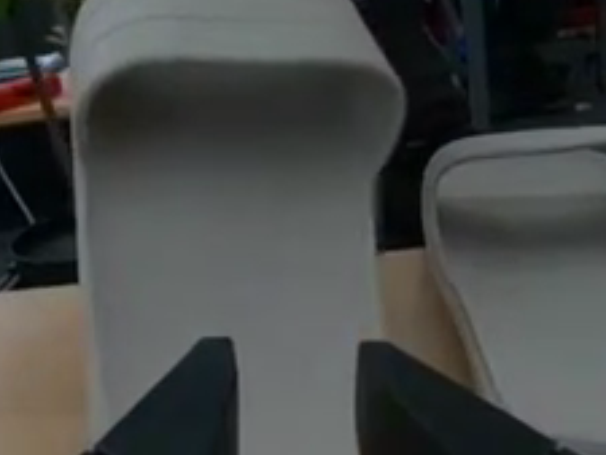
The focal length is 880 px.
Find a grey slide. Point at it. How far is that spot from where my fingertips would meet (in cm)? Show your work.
Where the fingertips would meet: pixel (299, 389), depth ≈ 11.0 cm
Grey slide: pixel (241, 98), depth ≈ 27.0 cm
Ahead = object depth - fingertip depth = 27.0 - 11.0 = 16.0 cm
Right of the fingertips ≈ -0.3 cm
Down from the fingertips ≈ -6.2 cm
Distance = sqrt(ahead^2 + right^2 + down^2) = sqrt(16.0^2 + (-0.3)^2 + (-6.2)^2) = 17.2 cm
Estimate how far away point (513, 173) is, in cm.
36.3
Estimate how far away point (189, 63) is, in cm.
25.9
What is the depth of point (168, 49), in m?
0.259
